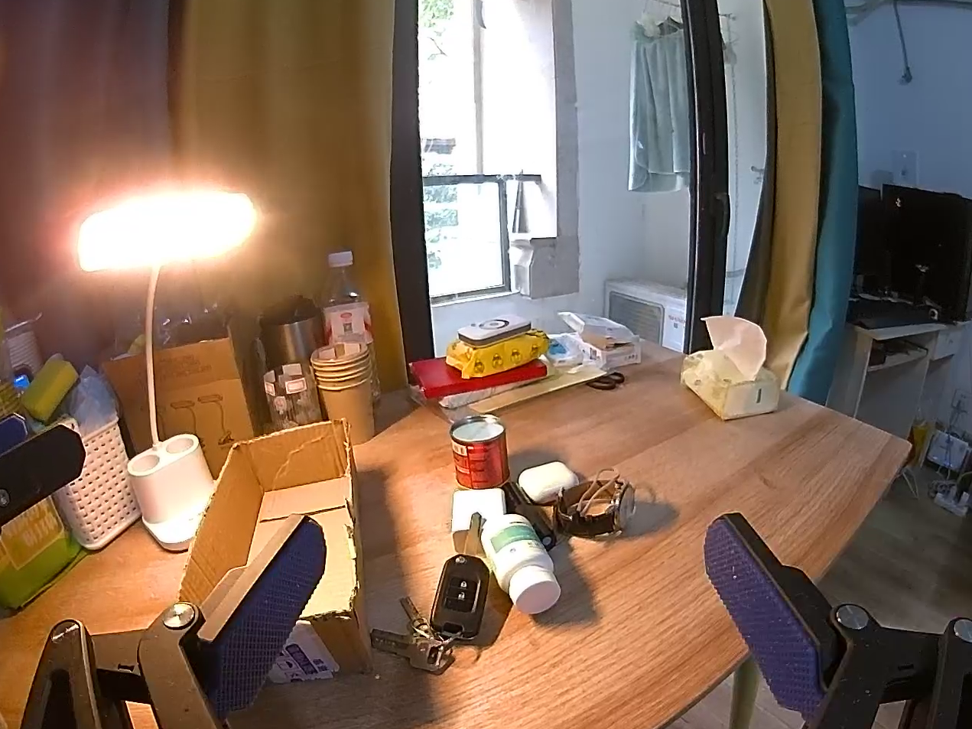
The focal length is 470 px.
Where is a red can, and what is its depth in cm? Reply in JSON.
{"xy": [481, 453], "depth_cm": 44.5}
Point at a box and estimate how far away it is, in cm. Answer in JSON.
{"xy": [298, 471], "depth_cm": 45.8}
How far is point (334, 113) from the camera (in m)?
0.520
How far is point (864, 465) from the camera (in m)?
0.426
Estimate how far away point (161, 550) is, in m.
0.349
